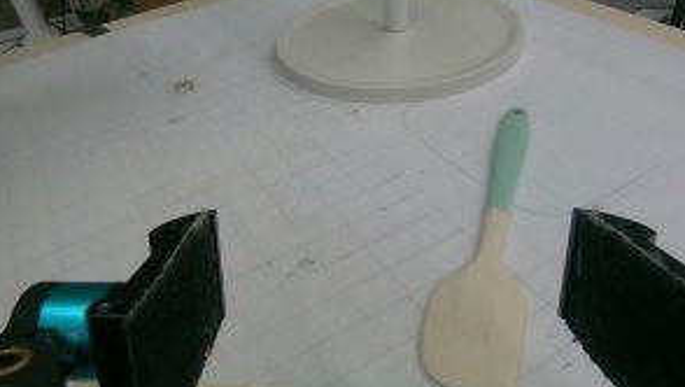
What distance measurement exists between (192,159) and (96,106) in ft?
0.441

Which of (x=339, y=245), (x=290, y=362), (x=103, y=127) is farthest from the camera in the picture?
(x=103, y=127)

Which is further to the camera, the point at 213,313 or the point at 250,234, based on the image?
the point at 250,234

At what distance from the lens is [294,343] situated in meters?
0.217

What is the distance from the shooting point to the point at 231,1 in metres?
0.572

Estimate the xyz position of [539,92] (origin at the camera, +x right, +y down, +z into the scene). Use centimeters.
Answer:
(13.8, -7.1, 36.0)

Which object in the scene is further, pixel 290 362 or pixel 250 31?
pixel 250 31

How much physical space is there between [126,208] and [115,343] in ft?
0.851

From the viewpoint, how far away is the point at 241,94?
0.400m

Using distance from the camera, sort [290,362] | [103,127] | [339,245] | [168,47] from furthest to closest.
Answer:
[168,47] → [103,127] → [339,245] → [290,362]

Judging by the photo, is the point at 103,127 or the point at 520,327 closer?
the point at 520,327

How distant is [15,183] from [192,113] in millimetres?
128

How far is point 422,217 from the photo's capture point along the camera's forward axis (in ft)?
0.890

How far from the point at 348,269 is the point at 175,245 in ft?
0.553

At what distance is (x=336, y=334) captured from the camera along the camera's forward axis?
219 mm

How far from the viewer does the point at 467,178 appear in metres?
0.293

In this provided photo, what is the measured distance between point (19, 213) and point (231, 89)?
0.176 meters

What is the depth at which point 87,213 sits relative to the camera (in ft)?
0.995

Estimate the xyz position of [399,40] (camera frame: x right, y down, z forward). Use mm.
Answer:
(46, -124, 419)

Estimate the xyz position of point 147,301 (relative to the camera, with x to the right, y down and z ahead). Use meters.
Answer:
(-0.027, 0.015, 0.070)

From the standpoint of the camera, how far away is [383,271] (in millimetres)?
245

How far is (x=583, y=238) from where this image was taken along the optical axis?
0.312 feet

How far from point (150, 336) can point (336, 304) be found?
16.6 centimetres
